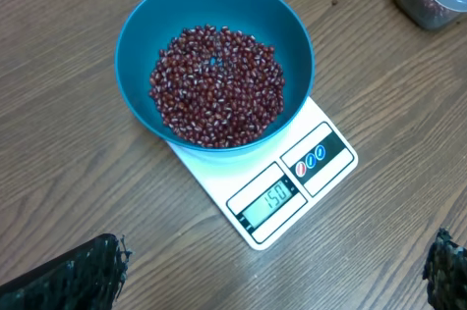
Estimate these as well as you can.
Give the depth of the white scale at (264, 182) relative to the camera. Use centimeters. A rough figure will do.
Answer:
33
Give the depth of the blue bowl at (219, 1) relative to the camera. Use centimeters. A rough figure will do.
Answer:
31
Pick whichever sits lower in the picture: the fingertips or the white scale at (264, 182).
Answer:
the fingertips
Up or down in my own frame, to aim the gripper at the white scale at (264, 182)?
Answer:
down
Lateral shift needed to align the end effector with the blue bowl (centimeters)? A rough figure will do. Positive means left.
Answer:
+6
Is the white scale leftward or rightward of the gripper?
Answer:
left
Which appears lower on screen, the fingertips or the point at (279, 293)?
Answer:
the point at (279, 293)
